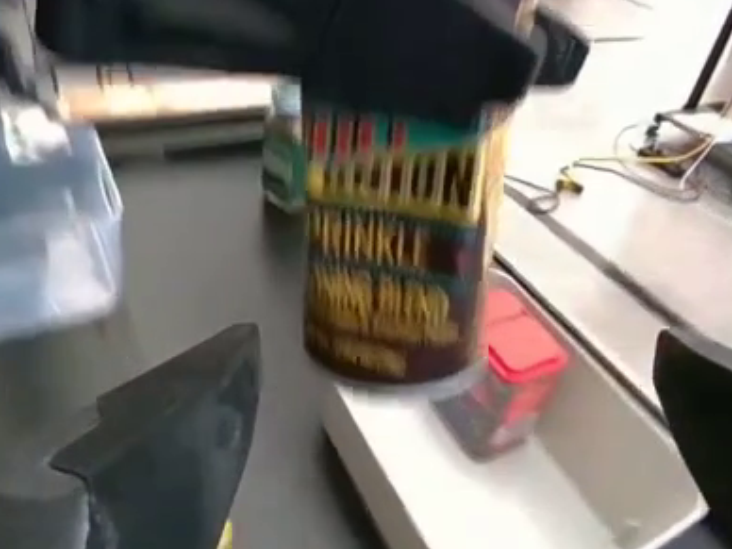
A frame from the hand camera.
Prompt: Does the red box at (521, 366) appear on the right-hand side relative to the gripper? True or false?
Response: true

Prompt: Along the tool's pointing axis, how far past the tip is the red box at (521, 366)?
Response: 20.7 cm

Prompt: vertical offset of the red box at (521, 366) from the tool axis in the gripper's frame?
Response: down 13.0 cm

